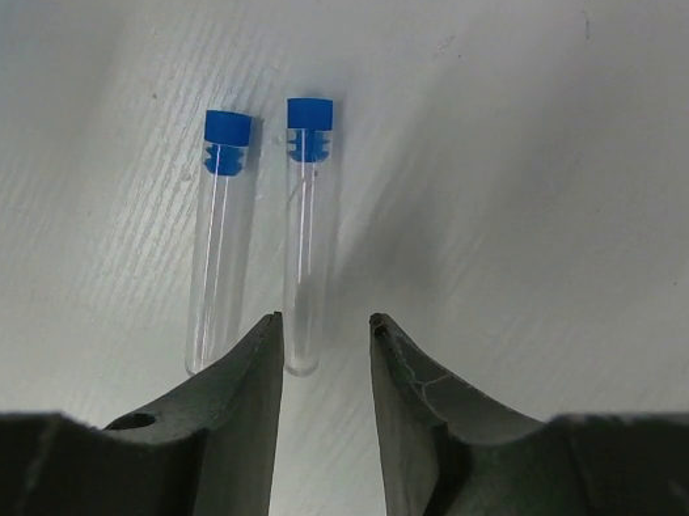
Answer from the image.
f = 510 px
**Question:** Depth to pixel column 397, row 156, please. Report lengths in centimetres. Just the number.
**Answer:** 15.1

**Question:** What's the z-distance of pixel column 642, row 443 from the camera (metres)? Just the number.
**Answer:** 0.034

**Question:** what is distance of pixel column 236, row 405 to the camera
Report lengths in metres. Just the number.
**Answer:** 0.082

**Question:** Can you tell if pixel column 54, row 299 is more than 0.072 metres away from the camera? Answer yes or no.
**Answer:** Yes.

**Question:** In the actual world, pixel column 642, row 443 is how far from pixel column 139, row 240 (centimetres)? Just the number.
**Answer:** 15.2

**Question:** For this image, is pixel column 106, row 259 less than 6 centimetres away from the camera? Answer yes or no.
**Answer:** No.

